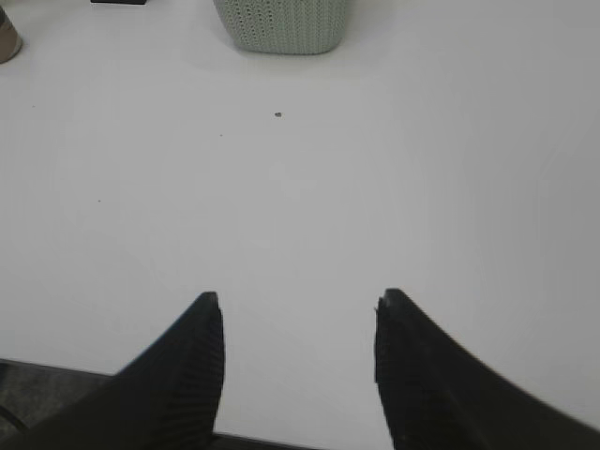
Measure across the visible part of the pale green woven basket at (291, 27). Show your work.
Actual size ≈ 12.3 cm
Edges: (225, 27), (344, 27)
Size in the image = 344 - 225 = 119 px
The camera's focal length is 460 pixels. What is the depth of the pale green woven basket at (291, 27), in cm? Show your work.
Distance = focal length × actual size / size in the image = 460 × 12.3 / 119 = 47.5 cm
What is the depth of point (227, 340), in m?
0.331
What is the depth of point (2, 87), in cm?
49.3
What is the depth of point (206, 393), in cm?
10.0
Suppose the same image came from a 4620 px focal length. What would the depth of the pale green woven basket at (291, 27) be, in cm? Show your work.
Distance = focal length × actual size / size in the image = 4620 × 12.3 / 119 = 477.5 cm
